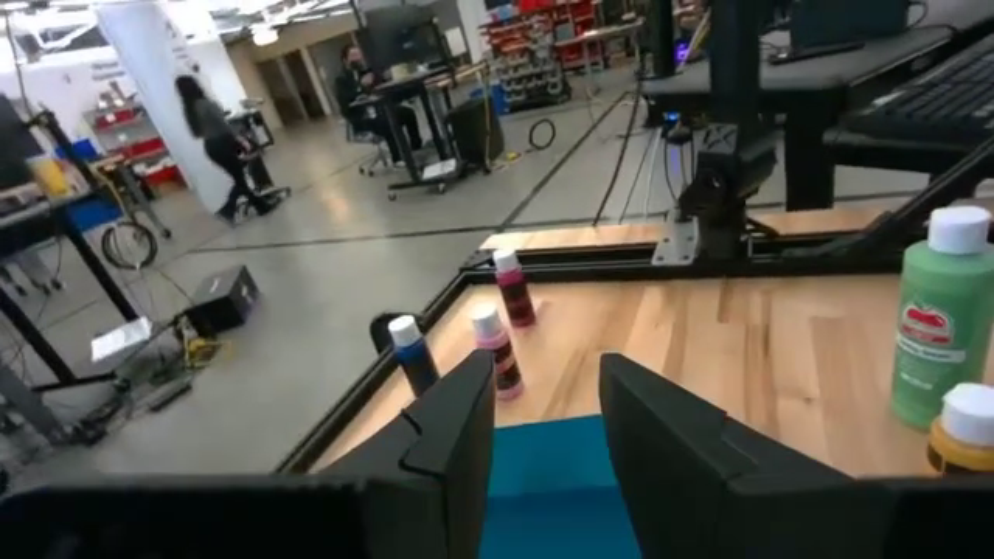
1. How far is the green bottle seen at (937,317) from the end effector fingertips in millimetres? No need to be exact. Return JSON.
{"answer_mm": 339}
